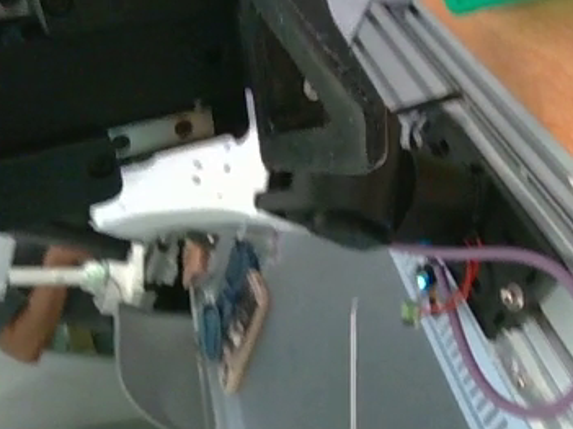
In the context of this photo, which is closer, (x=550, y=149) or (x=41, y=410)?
(x=550, y=149)

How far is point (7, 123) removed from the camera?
17.8cm

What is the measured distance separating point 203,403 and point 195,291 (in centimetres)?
19.4

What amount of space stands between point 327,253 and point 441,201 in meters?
0.252

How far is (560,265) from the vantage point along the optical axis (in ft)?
1.149

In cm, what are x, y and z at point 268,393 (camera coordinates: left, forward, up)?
(1.9, 70.7, -19.9)

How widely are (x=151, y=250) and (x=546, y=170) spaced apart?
1.076 meters

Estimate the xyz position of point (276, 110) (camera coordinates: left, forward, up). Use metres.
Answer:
(0.002, 0.183, 0.029)

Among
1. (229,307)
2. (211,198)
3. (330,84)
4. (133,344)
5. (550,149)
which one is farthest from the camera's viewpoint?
(133,344)

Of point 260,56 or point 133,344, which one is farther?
point 133,344

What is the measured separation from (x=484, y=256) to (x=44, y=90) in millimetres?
292

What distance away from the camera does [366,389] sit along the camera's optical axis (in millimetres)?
523

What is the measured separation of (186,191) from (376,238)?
5.41 inches

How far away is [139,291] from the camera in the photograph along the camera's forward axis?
53.71 inches

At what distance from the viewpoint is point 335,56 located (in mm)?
136

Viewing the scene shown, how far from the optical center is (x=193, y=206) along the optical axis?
43.9cm

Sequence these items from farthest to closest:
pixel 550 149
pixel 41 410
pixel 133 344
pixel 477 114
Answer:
pixel 41 410 > pixel 133 344 > pixel 477 114 > pixel 550 149

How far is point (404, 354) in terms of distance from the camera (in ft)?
1.585

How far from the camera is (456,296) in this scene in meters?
0.414

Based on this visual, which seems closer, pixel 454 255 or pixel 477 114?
pixel 454 255

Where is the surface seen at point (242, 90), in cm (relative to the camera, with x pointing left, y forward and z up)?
(1.3, 20.2, 3.8)

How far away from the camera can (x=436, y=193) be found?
400mm

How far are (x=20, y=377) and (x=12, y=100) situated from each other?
386.0cm
